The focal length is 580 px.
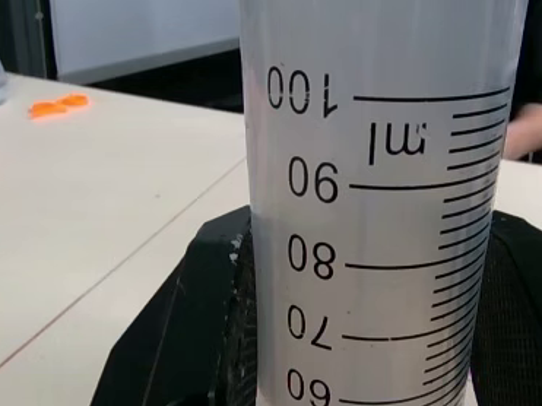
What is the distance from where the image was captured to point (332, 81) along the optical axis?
0.209ft

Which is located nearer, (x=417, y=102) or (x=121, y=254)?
(x=417, y=102)

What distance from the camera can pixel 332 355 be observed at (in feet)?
0.254

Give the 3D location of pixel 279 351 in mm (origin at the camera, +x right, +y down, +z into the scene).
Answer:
(1, 21, 82)

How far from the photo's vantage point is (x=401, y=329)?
74 mm

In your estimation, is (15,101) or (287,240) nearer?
(287,240)

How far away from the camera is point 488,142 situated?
68 mm

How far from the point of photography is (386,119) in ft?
0.209

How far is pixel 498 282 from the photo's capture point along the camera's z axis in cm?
7.7

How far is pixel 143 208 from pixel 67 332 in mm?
133

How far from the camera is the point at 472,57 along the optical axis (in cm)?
6.3

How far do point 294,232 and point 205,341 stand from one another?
0.057 ft

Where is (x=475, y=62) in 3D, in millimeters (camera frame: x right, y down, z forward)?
(23, -16, 64)

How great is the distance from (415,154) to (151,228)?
13.47 inches

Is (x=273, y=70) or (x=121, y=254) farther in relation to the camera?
(x=121, y=254)

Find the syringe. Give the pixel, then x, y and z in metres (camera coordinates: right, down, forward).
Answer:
[376, 190], at (0.012, -0.001, 0.067)

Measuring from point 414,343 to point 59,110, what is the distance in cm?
59.6

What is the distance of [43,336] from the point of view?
0.296m
